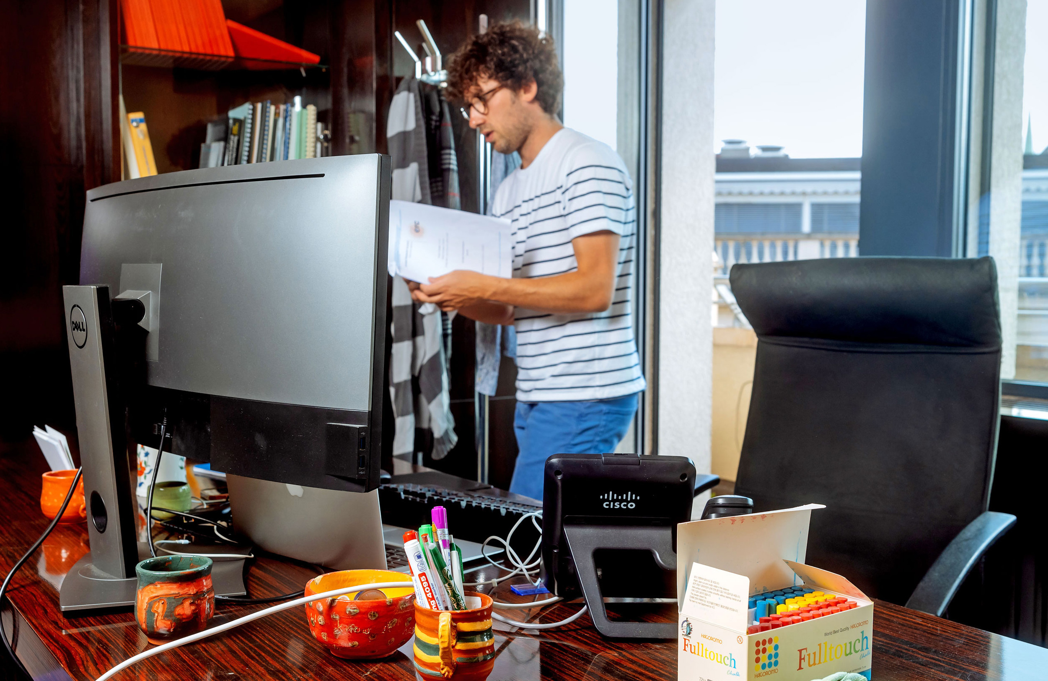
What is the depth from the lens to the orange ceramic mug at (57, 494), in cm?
114.6
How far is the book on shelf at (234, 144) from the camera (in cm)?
243.8
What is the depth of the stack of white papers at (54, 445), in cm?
125.8
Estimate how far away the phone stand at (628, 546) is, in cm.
83.5
